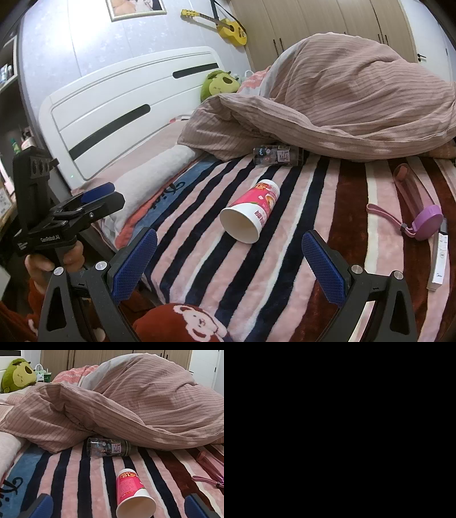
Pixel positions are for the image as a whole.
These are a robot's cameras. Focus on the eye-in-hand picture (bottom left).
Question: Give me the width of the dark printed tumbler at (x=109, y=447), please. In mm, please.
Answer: 58 mm

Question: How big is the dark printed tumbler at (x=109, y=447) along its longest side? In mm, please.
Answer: 154 mm

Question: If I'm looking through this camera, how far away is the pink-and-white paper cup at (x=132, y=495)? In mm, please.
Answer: 286 mm

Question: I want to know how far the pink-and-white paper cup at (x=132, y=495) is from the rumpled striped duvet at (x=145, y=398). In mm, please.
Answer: 410 mm

